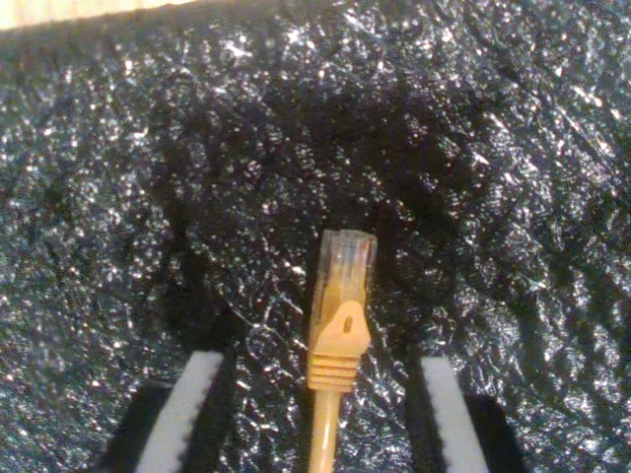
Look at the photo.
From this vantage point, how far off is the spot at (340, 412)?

The camera is 6.3 inches from the spot at (340, 412).

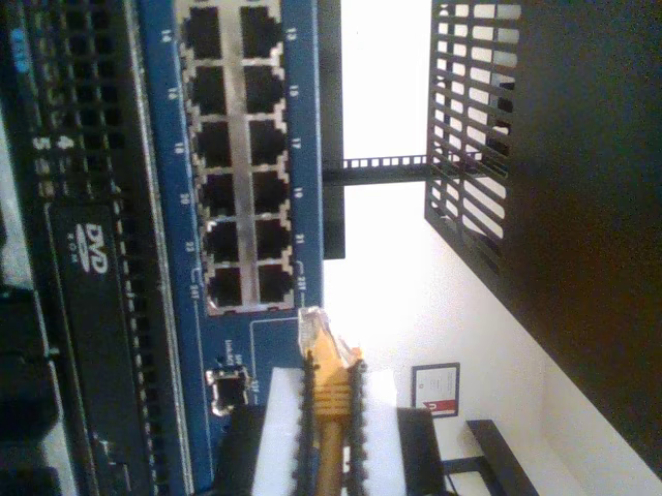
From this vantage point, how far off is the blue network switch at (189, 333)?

The camera is 7.3 inches from the blue network switch at (189, 333).

